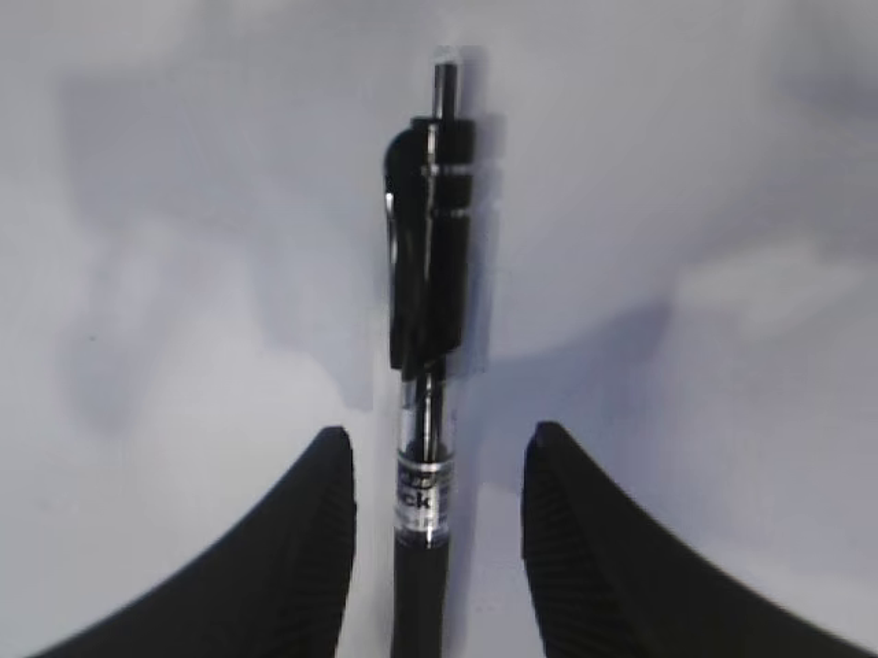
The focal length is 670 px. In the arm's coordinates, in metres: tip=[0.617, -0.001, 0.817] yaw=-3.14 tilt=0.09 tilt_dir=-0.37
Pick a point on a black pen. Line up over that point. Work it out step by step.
Black pen: pixel (432, 274)
Spot straight below the gripper: (439, 410)
Gap right in the picture ≈ -0.002 m
Gap up in the picture ≈ 0.027 m
Picture right, in the arm's axes = (cos(yaw), sin(yaw)) = (cos(-3.14), sin(-3.14)) = (-1.000, -0.002)
Picture up, in the arm's axes = (-sin(yaw), cos(yaw)) = (0.002, -1.000)
Move = gap right * picture right + gap up * picture up = -0.002 * (-1.000, -0.002) + 0.027 * (0.002, -1.000) = (0.002, -0.027) m
Target = tip + move = (0.617, -0.001) + (0.002, -0.027) = (0.619, -0.028) m
Length of the move = sqrt(0.002^2 + (-0.027)^2) = 0.027 m
Lined up to begin with (within 0.02 m)? 0.027 >= 0.02, so no
